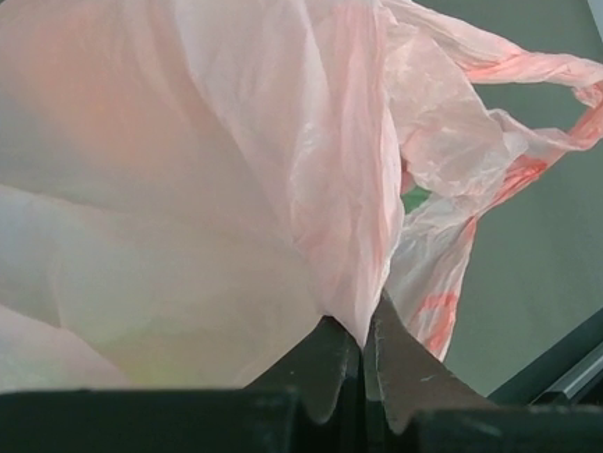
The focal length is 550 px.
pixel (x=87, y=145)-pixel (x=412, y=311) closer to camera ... Pixel (x=87, y=145)
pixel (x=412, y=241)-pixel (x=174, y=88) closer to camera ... Pixel (x=174, y=88)
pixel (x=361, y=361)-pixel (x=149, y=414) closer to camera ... Pixel (x=149, y=414)
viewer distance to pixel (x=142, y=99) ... 23.2 cm
